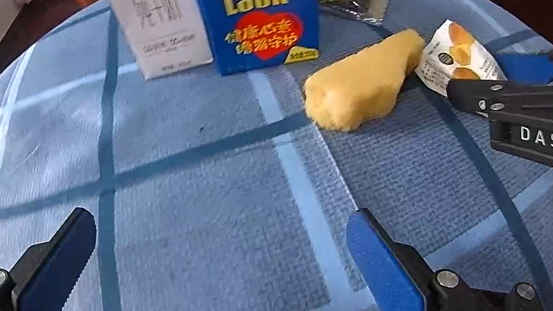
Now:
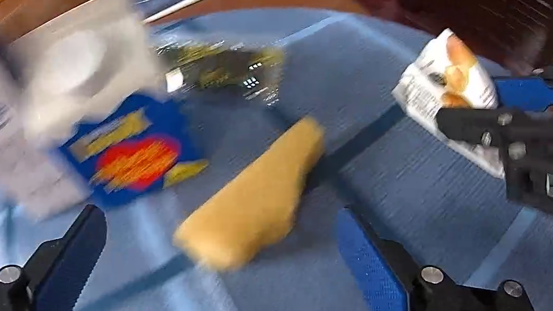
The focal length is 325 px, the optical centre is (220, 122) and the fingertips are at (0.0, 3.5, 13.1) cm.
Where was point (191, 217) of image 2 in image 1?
[319, 72]
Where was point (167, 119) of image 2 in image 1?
[302, 1]
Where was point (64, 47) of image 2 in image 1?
out of view
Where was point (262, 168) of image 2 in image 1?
[379, 49]
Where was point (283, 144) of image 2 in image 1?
[395, 38]
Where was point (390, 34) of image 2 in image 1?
[474, 1]
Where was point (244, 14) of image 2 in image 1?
out of view
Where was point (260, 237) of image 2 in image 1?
[371, 101]
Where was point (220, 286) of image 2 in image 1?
[325, 147]
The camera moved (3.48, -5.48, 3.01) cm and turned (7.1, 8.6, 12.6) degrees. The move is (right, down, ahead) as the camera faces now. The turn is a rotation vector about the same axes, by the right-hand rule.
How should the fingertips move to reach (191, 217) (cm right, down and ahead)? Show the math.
Same point in image 1: (319, 72)
Lens distortion: small
With the camera's turn undone = (319, 72) rotated by (-7.1, -8.6, -12.6) degrees = (259, 99)
Shift in y = 99 - 217 = -118 px
Pixels from centre = 99 - 122 = -23 px
Depth = (focal length * move down - pixels from centre * move ahead) / shift = (325 * (-5.48) - (-23) * 3.01) / (-118) = (-1781 - (-69.23)) / (-118) = -1711.77 / (-118) = 14.5 cm
Right of the camera ~ -1.3 cm
Down from the camera ~ 4.4 cm
Offset = (right, down, depth) - fingertips = (-1.3, 4.4, 14.5) - (0.0, 3.5, 13.1) = (-1.3, 0.9, 1.4) cm
If I closed now, would that point be between the fingertips? maybe
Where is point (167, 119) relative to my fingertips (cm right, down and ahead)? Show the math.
Same point in image 1: (302, 1)
Lens distortion: too large to triangulate
Estimated depth ~ 16.1 cm
Right of the camera = (x - centre x) * depth / focal length = (167 - 220) * 16.1 / 325 = -2.6 cm
Down from the camera = (y - centre y) * depth / focal length = (119 - 122) * 16.1 / 325 = -0.1 cm
Offset = (right, down, depth) - fingertips = (-2.6, -0.1, 16.1) - (0.0, 3.5, 13.1) = (-2.6, -3.6, 3.0) cm
If I closed now, would that point be between the fingertips? no
